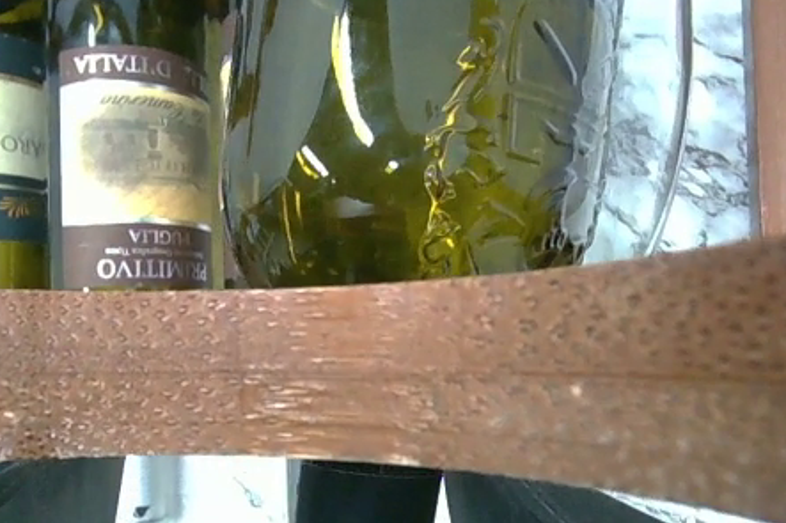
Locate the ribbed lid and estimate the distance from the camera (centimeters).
I don't see the ribbed lid anywhere in the frame.

Give a pixel on a wooden rail, and its distance along the optical axis in centimeters.
(304,367), 7 centimeters

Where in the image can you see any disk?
This photo doesn't show any disk.

